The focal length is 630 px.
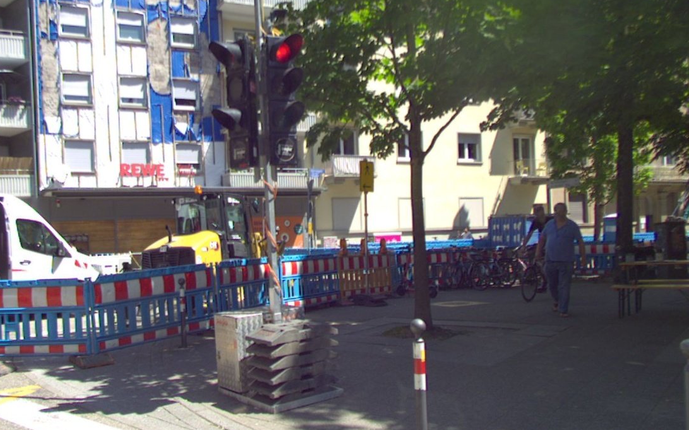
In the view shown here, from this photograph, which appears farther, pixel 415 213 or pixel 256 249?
pixel 415 213

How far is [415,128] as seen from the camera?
8462 mm

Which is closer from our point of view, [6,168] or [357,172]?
[6,168]

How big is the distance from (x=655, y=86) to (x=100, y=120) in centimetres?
2189

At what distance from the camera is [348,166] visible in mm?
30531

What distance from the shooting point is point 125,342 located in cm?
918

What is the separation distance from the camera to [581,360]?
7.07m

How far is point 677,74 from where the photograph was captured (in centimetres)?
886

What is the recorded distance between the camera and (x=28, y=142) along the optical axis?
24899 mm

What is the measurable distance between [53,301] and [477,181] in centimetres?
3044

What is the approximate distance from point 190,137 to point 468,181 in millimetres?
15679

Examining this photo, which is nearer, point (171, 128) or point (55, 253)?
point (55, 253)

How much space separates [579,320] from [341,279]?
4.50 meters

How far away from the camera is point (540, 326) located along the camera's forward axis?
9.55 metres

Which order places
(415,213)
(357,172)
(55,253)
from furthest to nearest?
(415,213) > (357,172) > (55,253)

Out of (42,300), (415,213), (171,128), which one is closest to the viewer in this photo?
(42,300)

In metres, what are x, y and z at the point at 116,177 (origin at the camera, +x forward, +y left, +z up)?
(25.67, 9.61, 1.59)

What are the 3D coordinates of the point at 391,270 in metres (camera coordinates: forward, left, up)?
(14.41, -1.01, -1.22)

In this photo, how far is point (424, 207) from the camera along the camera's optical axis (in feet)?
112

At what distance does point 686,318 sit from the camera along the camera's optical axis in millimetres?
9834

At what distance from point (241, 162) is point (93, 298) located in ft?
75.9

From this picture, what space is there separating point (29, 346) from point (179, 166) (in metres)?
18.6

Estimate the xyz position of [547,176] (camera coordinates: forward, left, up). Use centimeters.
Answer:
(3842, -1135, 207)
